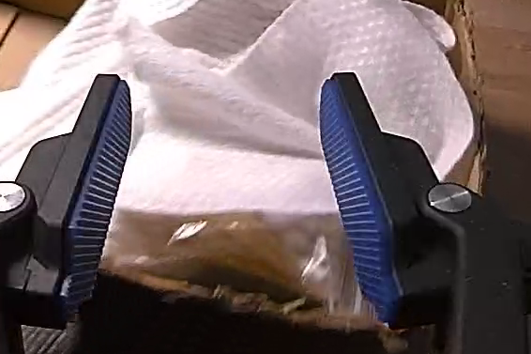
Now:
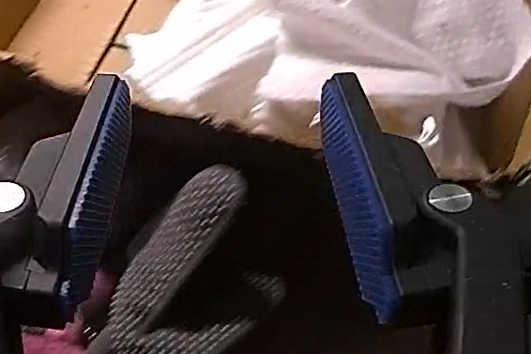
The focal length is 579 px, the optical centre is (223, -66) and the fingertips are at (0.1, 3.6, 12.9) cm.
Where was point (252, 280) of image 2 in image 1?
out of view
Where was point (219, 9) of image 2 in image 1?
[80, 68]
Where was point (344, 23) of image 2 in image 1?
[223, 99]
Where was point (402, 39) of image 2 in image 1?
[299, 118]
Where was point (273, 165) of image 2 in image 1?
[121, 303]
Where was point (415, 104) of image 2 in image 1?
[302, 222]
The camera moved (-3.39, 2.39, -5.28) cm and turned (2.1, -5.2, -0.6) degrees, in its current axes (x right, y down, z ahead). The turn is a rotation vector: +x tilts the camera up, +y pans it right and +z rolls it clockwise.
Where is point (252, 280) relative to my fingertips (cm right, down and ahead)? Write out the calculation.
In image 1: out of view, so can't triangulate
Depth ~ 17.2 cm
Right of the camera ~ 1.0 cm
Down from the camera ~ 11.8 cm
Offset = (right, down, depth) - fingertips = (1.0, 11.8, 17.2) - (0.1, 3.6, 12.9) = (0.9, 8.2, 4.3) cm
Is that point where the fingertips would close? no
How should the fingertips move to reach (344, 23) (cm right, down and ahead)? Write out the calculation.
In image 1: (223, 99)
Lens distortion: small
With the camera's turn undone = (223, 99) rotated by (-2.1, 5.2, 0.6) degrees = (274, 123)
Parallax in y = 123 - 23 = 100 px
Pixels from centre = 123 - (-66) = 189 px
Depth = (focal length * move down - pixels from centre * move ahead) / parallax = (579 * 2.39 - 189 * (-5.28)) / 100 = (1383.81 - (-997.92)) / 100 = 2381.73 / 100 = 23.8 cm
Right of the camera = (x - centre x) * depth / focal length = (344 - 223) * 23.8 / 579 = 5.0 cm
Down from the camera = (y - centre y) * depth / focal length = (23 - (-66)) * 23.8 / 579 = 3.7 cm
Offset = (right, down, depth) - fingertips = (5.0, 3.7, 23.8) - (0.1, 3.6, 12.9) = (4.9, 0.1, 10.9) cm
Is that point where the fingertips would close? no
